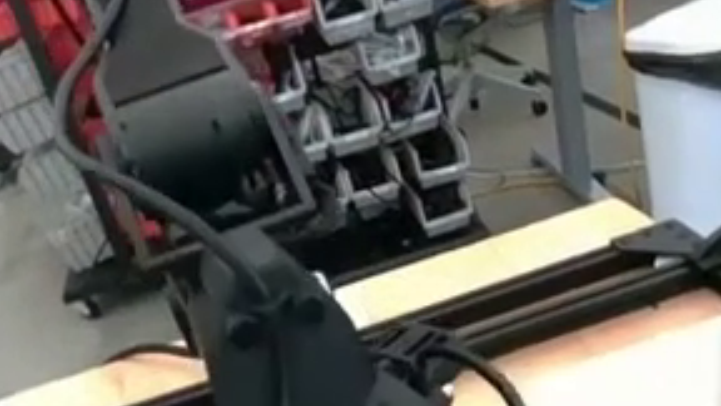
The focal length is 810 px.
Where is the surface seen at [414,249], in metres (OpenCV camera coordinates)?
(0.152, 0.141, 2.399)

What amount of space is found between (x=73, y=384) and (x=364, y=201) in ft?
5.378

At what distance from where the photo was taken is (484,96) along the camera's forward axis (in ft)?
12.518

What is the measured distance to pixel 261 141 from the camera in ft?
1.126

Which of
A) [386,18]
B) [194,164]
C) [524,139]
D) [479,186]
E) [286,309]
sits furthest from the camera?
[524,139]

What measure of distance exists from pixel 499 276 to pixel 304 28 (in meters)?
1.586

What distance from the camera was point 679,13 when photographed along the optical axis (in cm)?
218.1

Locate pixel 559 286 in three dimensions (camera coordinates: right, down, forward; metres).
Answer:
(0.165, 0.072, 0.689)

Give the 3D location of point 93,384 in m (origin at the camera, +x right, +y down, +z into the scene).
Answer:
(-0.249, 0.168, 0.720)

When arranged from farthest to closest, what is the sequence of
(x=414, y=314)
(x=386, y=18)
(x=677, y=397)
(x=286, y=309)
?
(x=386, y=18) > (x=414, y=314) > (x=677, y=397) > (x=286, y=309)

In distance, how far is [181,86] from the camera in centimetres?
34.7

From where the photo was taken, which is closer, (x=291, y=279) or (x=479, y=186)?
(x=291, y=279)

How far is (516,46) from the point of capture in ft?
13.722

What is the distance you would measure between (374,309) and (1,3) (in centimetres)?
214.6

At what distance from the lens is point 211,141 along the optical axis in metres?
0.336

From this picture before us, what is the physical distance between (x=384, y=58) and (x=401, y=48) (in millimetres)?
53

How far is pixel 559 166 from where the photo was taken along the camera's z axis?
9.555 ft

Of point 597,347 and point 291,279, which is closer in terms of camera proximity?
point 291,279

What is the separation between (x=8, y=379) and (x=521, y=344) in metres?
2.214

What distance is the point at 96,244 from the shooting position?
2780mm

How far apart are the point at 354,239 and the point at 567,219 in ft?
5.283

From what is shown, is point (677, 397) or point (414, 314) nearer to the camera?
point (677, 397)

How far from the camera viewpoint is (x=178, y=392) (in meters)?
0.656
